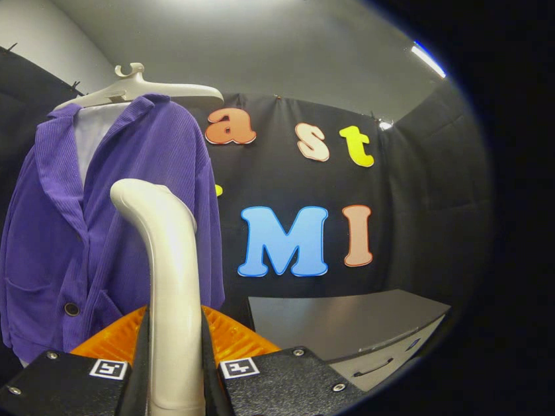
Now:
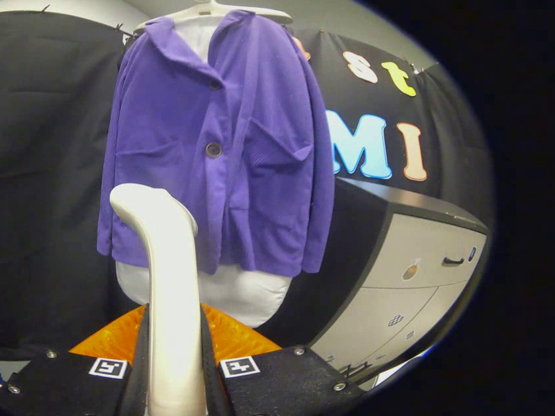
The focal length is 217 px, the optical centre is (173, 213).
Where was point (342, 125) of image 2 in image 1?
[276, 224]
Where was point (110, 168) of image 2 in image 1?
[2, 288]
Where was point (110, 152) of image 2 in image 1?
[1, 275]
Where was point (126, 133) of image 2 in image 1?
[11, 260]
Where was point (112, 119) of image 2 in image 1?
[4, 239]
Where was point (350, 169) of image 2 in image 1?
[279, 271]
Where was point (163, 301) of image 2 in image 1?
moved
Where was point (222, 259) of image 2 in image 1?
hidden
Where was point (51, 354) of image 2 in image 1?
on the gripper
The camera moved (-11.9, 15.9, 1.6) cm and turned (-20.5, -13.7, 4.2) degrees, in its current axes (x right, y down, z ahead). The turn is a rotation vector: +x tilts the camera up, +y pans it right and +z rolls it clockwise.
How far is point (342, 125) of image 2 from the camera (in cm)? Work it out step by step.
In image 1: (276, 224)
Lens distortion: too large to triangulate
Estimated depth: about 59.9 cm
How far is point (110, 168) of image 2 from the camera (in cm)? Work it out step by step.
In image 1: (2, 288)
Lens distortion: too large to triangulate
Estimated depth: about 39.8 cm
